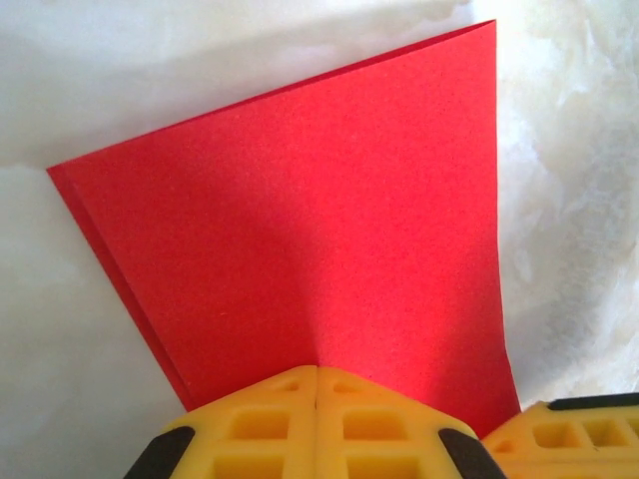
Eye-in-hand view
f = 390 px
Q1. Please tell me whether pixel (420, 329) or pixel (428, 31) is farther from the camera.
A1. pixel (420, 329)

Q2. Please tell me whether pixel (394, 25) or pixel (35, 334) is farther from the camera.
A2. pixel (394, 25)

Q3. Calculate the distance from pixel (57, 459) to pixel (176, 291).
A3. 3.5cm

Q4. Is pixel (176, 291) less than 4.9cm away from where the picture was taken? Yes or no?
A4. no

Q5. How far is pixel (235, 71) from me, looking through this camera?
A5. 6.6cm

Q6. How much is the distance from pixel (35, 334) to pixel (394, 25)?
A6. 8.7cm

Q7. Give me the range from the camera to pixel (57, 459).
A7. 6.7cm

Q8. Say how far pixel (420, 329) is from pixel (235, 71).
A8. 7.9cm

